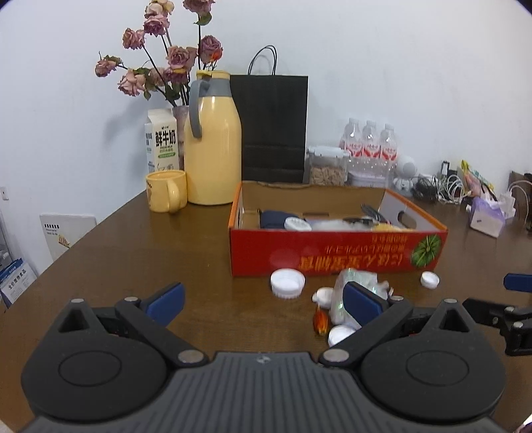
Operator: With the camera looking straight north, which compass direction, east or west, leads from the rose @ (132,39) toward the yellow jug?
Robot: east
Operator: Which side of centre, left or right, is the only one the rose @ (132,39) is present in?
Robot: left
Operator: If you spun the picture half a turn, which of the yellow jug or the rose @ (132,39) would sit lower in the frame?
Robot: the rose
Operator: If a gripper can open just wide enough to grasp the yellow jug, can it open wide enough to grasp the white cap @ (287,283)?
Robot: yes
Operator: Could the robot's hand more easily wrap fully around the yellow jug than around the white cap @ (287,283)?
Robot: no
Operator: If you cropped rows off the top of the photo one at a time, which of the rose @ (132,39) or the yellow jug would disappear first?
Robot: the rose
